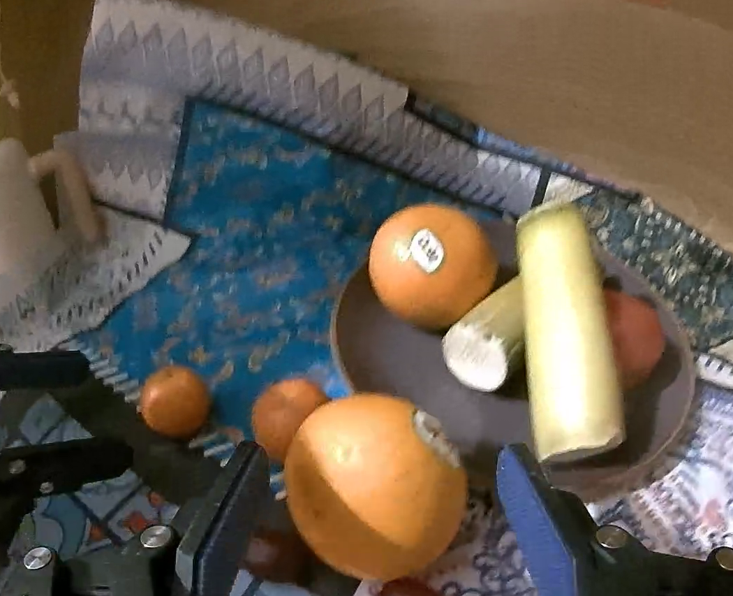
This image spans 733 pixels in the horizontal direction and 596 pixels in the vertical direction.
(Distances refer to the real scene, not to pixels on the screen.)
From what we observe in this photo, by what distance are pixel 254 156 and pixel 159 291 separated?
112 millimetres

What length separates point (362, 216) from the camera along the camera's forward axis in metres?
0.300

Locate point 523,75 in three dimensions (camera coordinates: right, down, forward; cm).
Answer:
(11.3, -16.8, 27.4)

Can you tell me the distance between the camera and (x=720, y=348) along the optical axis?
21.2cm

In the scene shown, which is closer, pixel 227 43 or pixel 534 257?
pixel 534 257

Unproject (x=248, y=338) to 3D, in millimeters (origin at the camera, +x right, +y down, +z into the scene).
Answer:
(-66, 22, 236)

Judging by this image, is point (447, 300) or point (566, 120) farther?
point (566, 120)

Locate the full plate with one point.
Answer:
(385, 358)

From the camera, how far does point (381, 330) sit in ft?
0.727

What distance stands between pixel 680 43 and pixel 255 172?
0.312 metres

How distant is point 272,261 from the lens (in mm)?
280

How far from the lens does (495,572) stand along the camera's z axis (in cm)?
12.7

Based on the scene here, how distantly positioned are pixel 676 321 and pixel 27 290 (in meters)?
0.445

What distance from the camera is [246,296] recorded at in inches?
10.25

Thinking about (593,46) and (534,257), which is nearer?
(534,257)

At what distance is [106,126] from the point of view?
0.817ft

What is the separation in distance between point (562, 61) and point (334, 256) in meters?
0.216

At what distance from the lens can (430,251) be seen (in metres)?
0.194
